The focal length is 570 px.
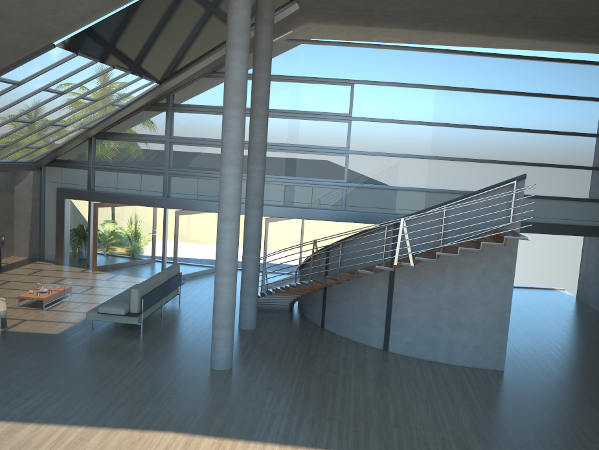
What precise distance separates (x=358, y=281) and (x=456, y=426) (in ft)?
12.9

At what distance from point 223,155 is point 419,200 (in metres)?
7.78

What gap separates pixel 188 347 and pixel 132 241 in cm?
752

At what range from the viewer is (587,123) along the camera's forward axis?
51.7ft

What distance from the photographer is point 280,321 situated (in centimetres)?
1278

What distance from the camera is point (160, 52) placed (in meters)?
12.0

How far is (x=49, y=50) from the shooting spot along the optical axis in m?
9.53

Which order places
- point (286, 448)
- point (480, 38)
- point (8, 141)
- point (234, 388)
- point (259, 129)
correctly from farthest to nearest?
point (480, 38) > point (8, 141) > point (259, 129) > point (234, 388) > point (286, 448)

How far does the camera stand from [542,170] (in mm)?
15854

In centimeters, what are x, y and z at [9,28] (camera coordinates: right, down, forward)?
(-419, -284, 827)

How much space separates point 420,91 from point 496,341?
24.4ft

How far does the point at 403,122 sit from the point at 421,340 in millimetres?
6643

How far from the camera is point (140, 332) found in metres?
11.4

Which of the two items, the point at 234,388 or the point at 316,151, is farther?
the point at 316,151

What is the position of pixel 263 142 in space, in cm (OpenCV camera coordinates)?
(-72, -168, 1165)

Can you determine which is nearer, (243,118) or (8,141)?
(243,118)

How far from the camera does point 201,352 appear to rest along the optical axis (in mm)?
10565

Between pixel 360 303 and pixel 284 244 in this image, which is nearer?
pixel 360 303

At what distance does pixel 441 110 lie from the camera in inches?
607

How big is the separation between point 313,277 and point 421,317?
288cm

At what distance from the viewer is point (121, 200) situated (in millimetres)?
16208

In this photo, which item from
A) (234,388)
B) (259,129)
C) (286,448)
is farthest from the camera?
(259,129)

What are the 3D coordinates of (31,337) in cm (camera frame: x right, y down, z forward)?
(-501, 210, 1075)
